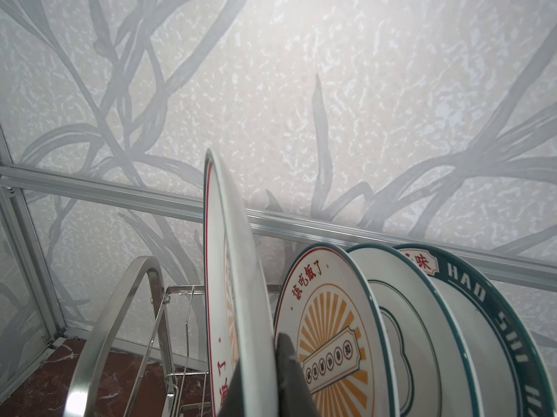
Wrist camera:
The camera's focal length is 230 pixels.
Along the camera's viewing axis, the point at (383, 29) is 299 millimeters out.
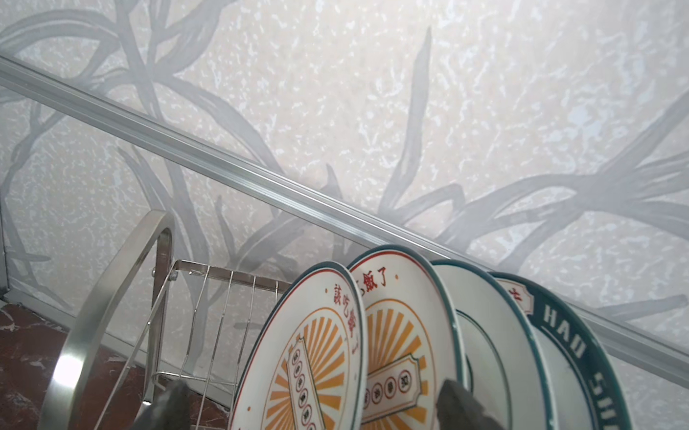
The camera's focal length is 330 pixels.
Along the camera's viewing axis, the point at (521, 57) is 343 millimeters out.
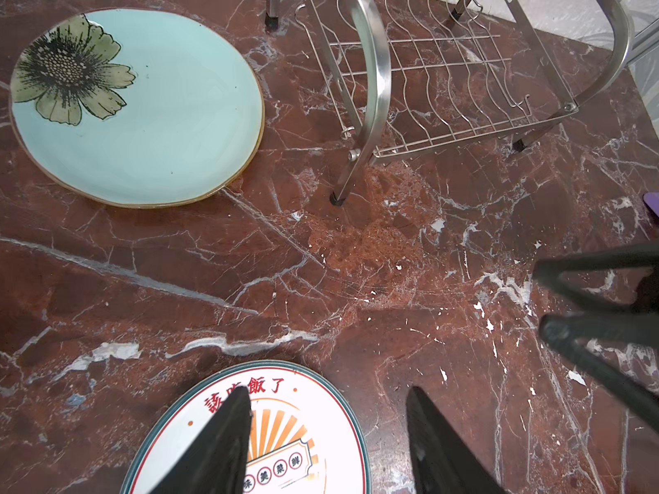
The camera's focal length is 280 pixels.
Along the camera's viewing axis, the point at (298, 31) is 355 millimeters out.
